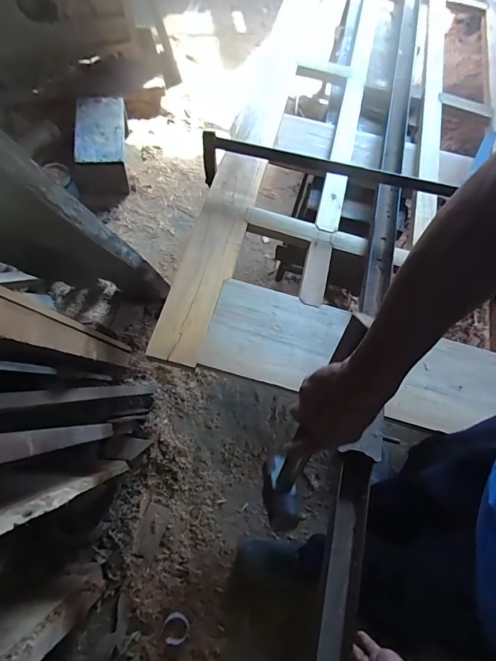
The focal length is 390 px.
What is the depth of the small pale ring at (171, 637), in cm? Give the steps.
Endpoints: (175, 611), (175, 646)
True span ≈ 9.3 cm
Span in pixels = 646 − 611 = 35 px
Distance from the camera = focal length × true span / span in pixels = 390 × 9.3 / 35 = 103.6 cm
